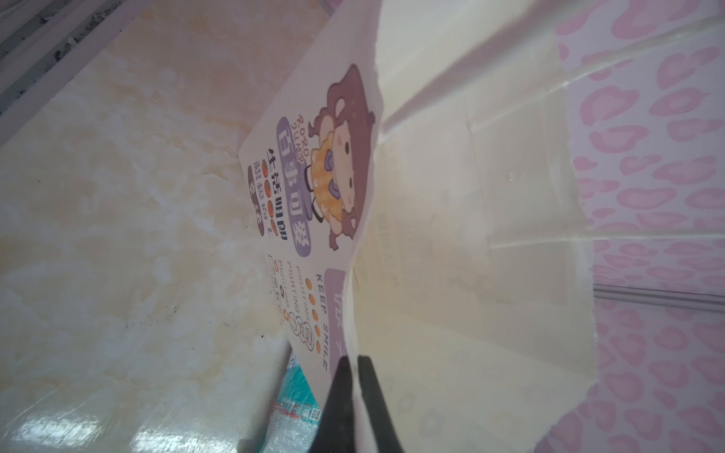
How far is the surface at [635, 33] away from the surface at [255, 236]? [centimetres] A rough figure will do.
51

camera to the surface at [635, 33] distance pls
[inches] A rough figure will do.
12

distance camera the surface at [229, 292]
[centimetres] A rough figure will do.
29

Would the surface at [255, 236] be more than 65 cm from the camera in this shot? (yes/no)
no

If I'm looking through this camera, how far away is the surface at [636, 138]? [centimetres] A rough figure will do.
39

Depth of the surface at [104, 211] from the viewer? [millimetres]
233

